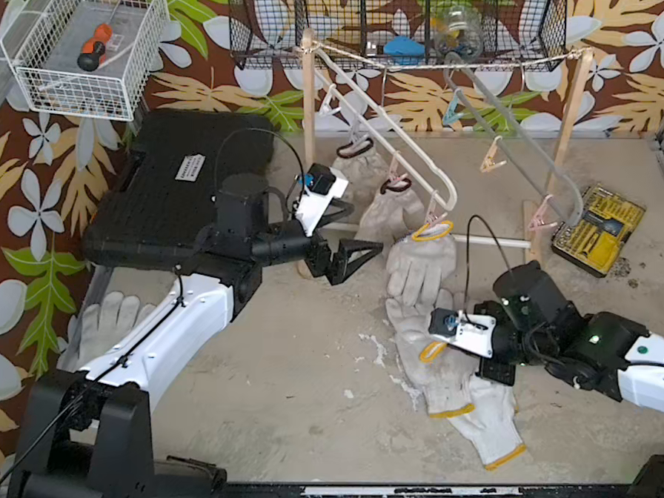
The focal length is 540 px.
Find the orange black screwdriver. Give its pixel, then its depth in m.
(94, 51), 0.812 m
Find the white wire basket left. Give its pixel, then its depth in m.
(88, 41), 0.817 m
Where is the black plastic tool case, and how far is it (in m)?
(171, 181), 1.055 m
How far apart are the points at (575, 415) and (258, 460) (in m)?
0.494
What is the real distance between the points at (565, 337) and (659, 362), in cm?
10.7
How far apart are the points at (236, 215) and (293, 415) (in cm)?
38.9
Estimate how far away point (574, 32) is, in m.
1.062
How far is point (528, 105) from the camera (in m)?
1.203
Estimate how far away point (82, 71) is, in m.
0.805
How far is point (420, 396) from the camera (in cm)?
86.4
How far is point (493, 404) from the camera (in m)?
0.843
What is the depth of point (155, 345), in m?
0.500
